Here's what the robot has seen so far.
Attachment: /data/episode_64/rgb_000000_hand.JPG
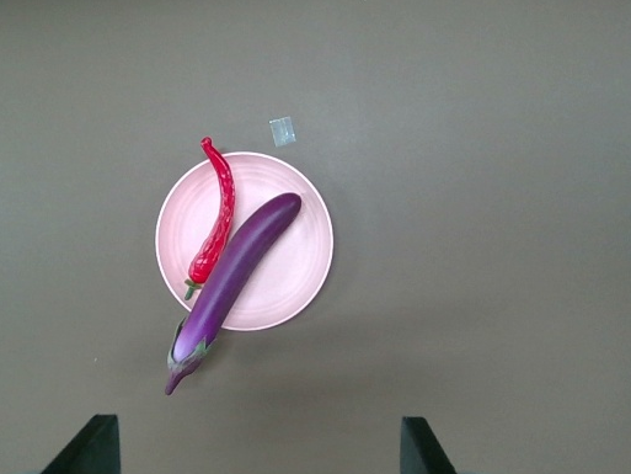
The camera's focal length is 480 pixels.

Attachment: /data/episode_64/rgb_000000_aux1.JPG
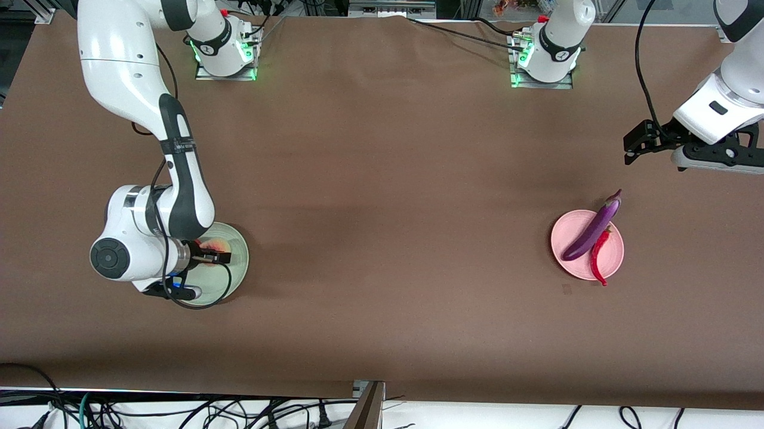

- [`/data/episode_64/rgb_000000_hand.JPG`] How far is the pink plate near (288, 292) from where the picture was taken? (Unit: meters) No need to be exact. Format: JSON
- {"answer_m": 0.53}
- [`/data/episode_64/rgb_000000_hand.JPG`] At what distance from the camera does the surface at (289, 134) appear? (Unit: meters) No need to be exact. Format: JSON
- {"answer_m": 0.54}
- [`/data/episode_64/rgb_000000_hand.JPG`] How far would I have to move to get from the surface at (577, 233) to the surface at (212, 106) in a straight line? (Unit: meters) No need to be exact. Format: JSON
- {"answer_m": 0.44}
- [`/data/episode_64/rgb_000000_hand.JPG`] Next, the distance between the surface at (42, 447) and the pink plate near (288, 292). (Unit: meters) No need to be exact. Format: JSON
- {"answer_m": 0.36}
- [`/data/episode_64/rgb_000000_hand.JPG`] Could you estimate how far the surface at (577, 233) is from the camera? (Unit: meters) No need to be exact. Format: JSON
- {"answer_m": 0.54}
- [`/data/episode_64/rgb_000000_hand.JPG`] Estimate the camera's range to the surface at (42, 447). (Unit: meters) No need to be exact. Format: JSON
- {"answer_m": 0.56}
